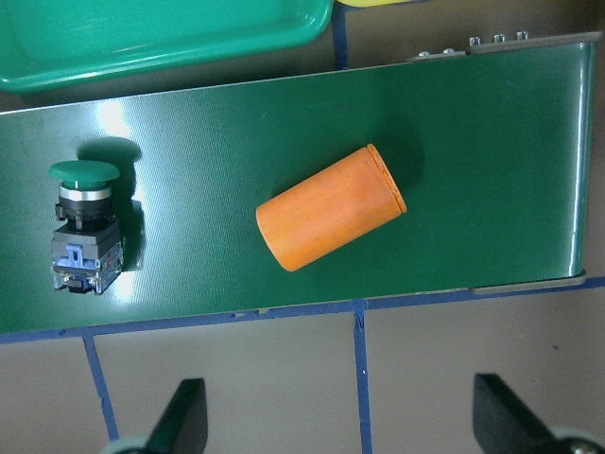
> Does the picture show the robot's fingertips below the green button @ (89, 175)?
Yes.
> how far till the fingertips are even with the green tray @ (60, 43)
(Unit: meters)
Still 0.178m.
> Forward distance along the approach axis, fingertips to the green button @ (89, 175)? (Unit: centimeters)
Close to 10.8cm.
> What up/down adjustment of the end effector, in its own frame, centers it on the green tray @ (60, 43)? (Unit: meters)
The TCP, moving up or down in the tool frame to center on the green tray @ (60, 43), needs to go 0.173m up.
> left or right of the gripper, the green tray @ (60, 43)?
Left, judging by the image.
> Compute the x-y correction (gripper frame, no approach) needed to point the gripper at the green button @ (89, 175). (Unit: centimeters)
It's 13.9cm to the left and 7.7cm up in the gripper's frame.
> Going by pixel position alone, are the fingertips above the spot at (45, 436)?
Yes.
